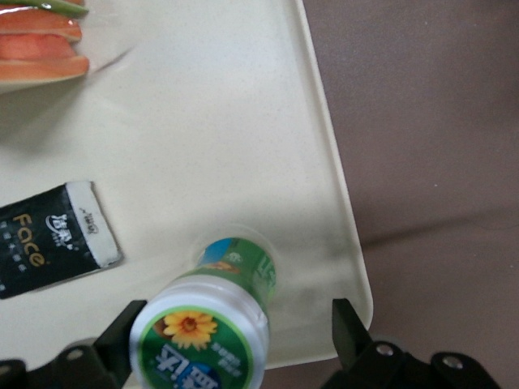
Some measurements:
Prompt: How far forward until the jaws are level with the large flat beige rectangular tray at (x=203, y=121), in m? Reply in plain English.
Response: The forward distance from the fingertips along the gripper's pointing direction to the large flat beige rectangular tray at (x=203, y=121) is 0.045 meters.

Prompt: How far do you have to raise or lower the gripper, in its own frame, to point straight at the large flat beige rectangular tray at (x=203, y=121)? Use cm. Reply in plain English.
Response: The up/down offset of the large flat beige rectangular tray at (x=203, y=121) from the tool axis, in the end effector's frame, is 9.2 centimeters up.

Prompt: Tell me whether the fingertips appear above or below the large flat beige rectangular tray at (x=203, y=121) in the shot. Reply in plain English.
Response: The fingertips appear below the large flat beige rectangular tray at (x=203, y=121) in the shot.

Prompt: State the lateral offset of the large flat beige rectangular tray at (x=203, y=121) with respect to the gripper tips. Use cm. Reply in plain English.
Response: To be in line with the large flat beige rectangular tray at (x=203, y=121), the fingertips should slide 2.6 centimeters left.

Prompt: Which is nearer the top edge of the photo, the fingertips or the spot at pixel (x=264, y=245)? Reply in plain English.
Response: The spot at pixel (x=264, y=245) is closer to the top edge than the fingertips.

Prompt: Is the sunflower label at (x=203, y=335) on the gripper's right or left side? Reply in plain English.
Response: The side of the gripper that the sunflower label at (x=203, y=335) is on is the left.

